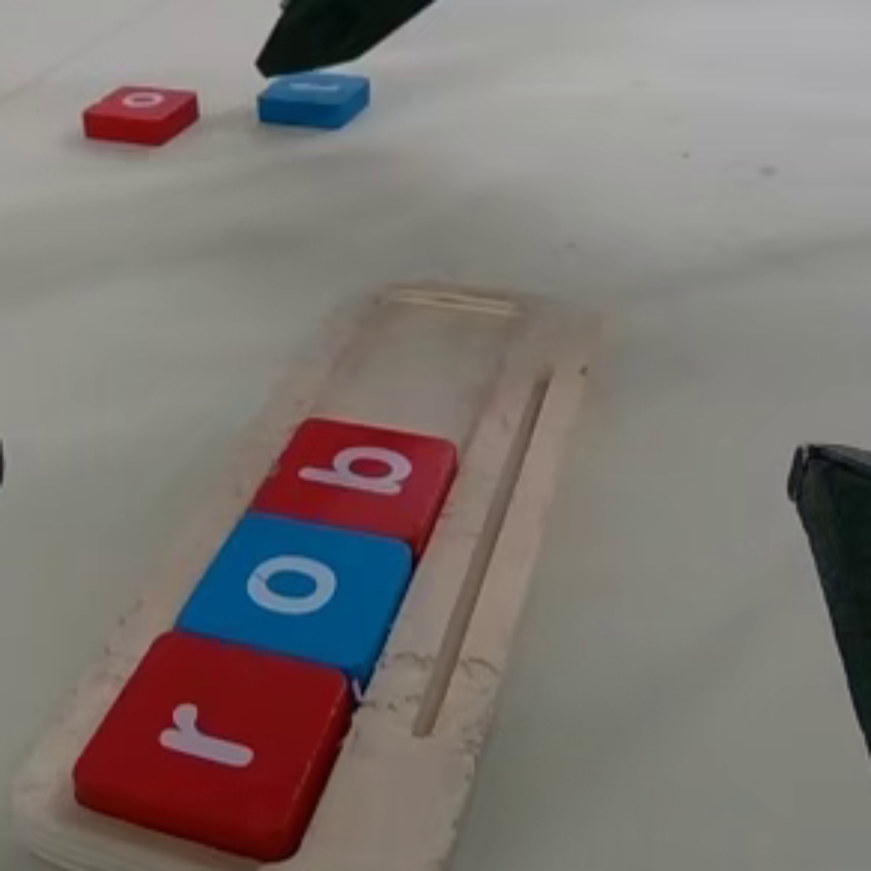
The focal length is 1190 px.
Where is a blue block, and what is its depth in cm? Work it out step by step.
Location: (305, 592)
Edges: (212, 561), (395, 616)
Span in pixels = sqrt((395 - 212)^2 + (616 - 561)^2) = 191 px
True span: about 3.3 cm
Distance from the camera = focal length * true span / span in pixels = 1190 * 3.3 / 191 = 20.6 cm
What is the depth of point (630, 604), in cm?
21.2
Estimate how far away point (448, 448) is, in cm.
23.1
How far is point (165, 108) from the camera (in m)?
0.415
